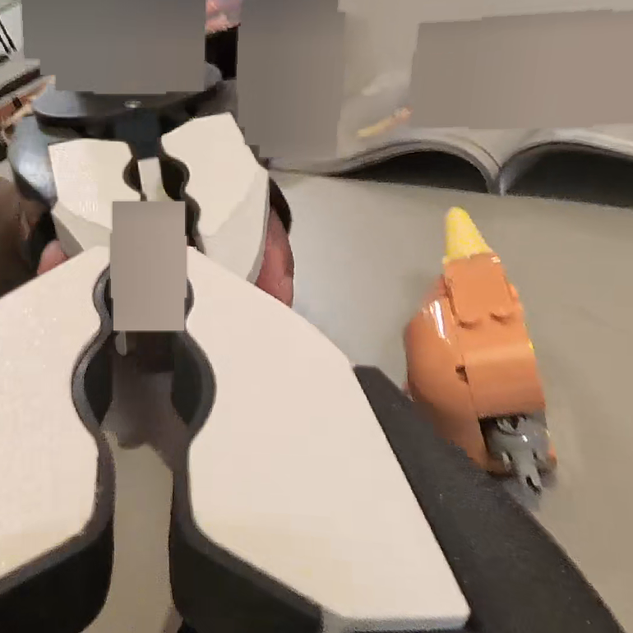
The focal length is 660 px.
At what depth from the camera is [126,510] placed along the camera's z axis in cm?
23.8

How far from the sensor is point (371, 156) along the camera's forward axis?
0.374m

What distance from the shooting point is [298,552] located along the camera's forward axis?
0.073 meters

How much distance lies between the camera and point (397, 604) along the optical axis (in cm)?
7.1

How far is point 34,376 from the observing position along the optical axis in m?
0.085

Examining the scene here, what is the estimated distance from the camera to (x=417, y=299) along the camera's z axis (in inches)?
11.46
